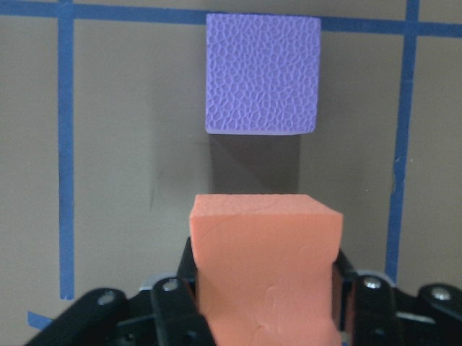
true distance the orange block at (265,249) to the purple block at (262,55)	9.9 cm
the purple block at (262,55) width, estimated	5.7 cm
